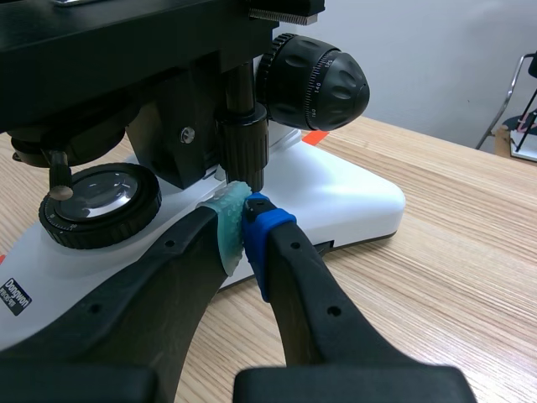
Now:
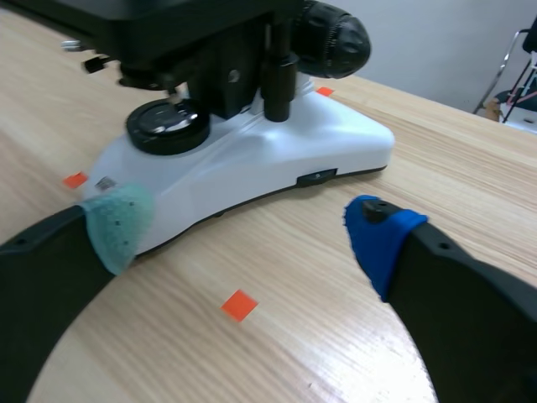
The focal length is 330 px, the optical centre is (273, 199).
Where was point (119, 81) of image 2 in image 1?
[13, 157]
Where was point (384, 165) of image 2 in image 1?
[394, 231]
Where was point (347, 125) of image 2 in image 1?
[343, 184]
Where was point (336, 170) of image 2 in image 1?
[332, 242]
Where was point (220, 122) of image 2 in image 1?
[174, 194]
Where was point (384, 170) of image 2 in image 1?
[394, 235]
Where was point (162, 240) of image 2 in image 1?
hidden
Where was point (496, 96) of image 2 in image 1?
[504, 123]
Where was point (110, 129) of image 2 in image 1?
hidden
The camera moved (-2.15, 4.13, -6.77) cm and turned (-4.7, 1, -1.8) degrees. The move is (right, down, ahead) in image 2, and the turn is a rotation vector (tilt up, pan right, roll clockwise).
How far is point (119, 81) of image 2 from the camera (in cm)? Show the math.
In image 1: (13, 157)
Lens distortion: small
With the camera's turn undone = (13, 157) rotated by (4.7, -1, 1.8) degrees = (1, 120)
Parallax in x = 1 - 119 = -118 px
Pixels from centre = 1 - 273 = -272 px
Depth = (focal length * move right - pixels from centre * move ahead) / parallax = (330 * (-2.15) - (-272) * (-6.77)) / (-118) = (-709.5 - 1841.44) / (-118) = -2550.94 / (-118) = 21.6 cm
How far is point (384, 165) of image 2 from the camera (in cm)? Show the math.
In image 1: (394, 231)
Lens distortion: small
With the camera's turn undone = (394, 231) rotated by (4.7, -1, 1.8) degrees = (386, 207)
Parallax in y = 207 - 165 = 42 px
Pixels from centre = 207 - 199 = 8 px
Depth = (focal length * move down - pixels from centre * move ahead) / parallax = (330 * 4.13 - 8 * (-6.77)) / 42 = (1362.9 - (-54.16)) / 42 = 1417.06 / 42 = 33.7 cm
